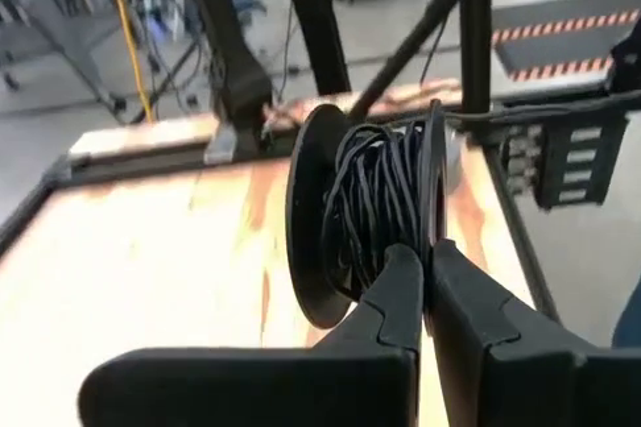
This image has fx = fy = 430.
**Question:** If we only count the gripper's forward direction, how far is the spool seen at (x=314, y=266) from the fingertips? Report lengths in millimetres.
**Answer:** 14 millimetres

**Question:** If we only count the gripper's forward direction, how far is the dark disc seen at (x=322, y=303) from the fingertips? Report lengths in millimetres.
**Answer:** 13 millimetres

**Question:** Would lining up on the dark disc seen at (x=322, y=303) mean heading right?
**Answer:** no

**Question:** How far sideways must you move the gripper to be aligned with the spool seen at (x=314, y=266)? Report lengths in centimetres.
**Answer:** 3.0 centimetres left

